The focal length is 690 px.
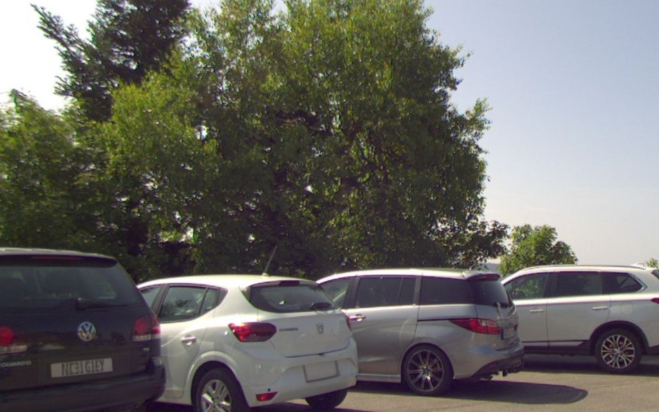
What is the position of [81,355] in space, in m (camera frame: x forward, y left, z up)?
(5.10, 1.79, -1.05)

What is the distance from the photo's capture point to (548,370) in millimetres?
10468

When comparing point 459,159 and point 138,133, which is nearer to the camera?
point 138,133

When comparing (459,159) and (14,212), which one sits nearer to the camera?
(14,212)

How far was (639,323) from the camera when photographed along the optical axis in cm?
1009

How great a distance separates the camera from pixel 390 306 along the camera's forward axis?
8.93m

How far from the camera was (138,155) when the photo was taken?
12916 mm

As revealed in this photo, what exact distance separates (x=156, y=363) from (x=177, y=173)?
7048 mm

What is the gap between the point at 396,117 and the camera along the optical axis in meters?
14.4

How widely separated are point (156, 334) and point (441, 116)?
1141cm

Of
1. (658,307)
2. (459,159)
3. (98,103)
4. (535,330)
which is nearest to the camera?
(658,307)

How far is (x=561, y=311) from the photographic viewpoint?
34.9 feet

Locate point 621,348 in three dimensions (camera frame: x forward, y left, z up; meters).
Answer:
(10.17, -4.51, -2.10)

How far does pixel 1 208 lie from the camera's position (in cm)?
1138

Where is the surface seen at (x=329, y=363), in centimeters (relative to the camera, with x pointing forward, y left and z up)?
(689, -1, -153)

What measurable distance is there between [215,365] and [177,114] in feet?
26.4

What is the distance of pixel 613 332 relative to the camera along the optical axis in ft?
33.5

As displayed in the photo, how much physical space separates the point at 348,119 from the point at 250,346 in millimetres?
11764

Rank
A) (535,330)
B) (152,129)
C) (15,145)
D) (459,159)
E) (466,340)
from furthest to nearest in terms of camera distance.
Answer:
(459,159), (152,129), (15,145), (535,330), (466,340)

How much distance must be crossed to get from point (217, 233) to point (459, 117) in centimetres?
683

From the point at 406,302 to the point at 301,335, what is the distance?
261 cm

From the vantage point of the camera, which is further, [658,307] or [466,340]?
[658,307]

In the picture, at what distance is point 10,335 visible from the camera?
4.90 meters
